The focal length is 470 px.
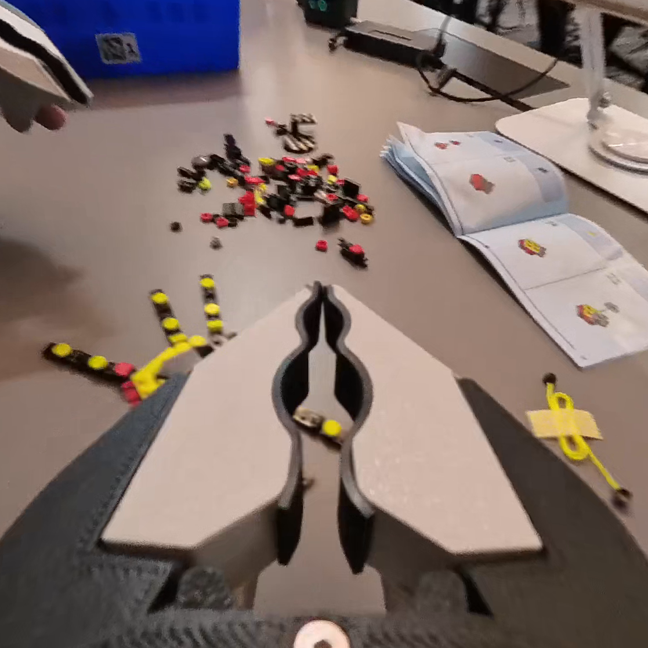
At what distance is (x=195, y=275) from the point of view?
30.8cm

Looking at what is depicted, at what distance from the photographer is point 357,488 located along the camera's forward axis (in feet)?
0.238

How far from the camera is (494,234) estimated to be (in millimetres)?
347

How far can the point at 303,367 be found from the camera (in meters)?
0.106

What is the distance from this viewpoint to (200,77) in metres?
0.545

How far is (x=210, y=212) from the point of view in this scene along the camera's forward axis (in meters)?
0.359

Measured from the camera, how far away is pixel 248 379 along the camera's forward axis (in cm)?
9.4

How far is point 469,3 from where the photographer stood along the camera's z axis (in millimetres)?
2296

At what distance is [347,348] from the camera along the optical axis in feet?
0.341
